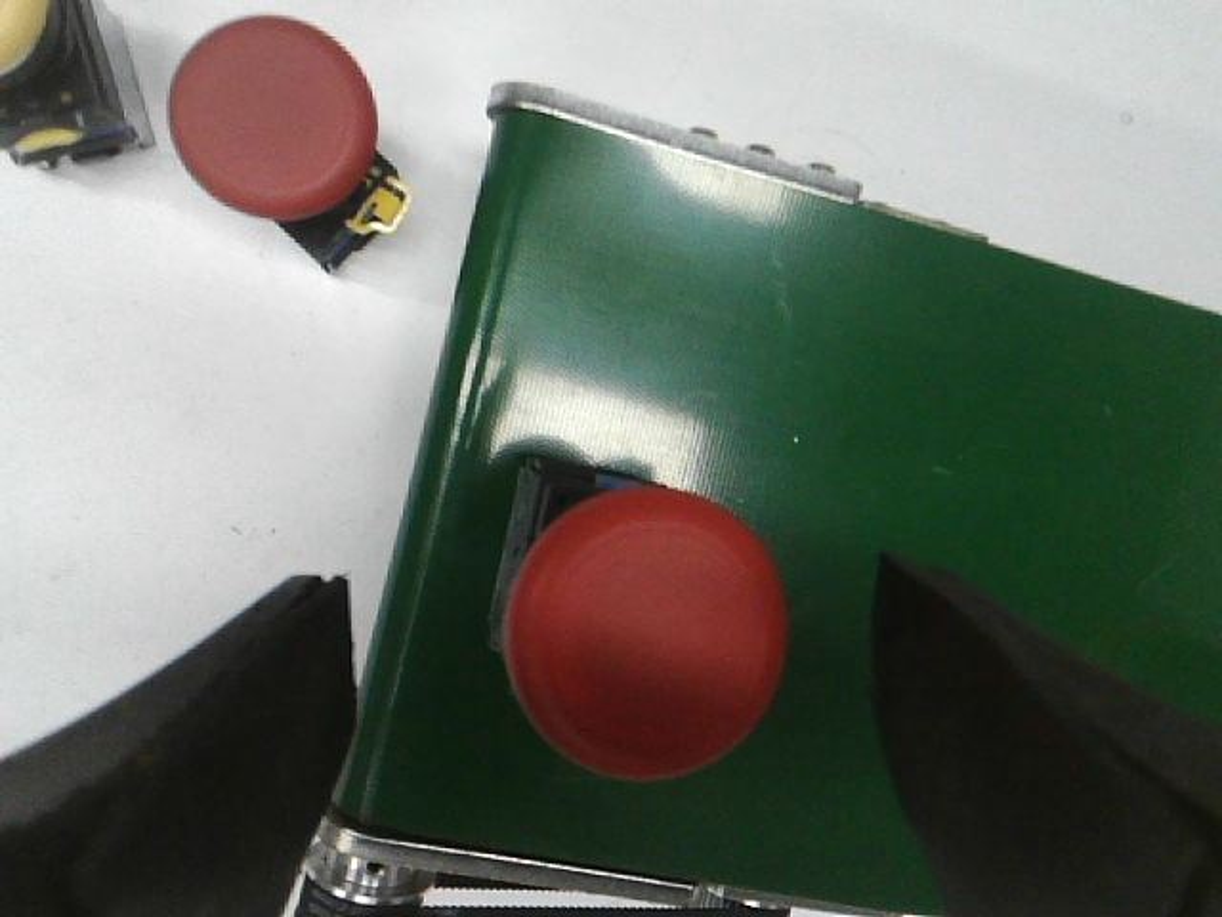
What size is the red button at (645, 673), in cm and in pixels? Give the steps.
True size ~ 3.8 cm
Endpoints: (645, 488), (645, 778)
Apparent size = 778 - 488 = 290 px
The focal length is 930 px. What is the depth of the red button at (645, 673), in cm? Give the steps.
Distance from the camera = focal length * true size / apparent size = 930 * 3.8 / 290 = 12.2 cm
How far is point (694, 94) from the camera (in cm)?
27.0
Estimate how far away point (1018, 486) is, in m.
0.214
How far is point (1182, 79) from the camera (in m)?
0.296
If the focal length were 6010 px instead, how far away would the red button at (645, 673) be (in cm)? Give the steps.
Distance from the camera = focal length * true size / apparent size = 6010 * 3.8 / 290 = 78.8 cm
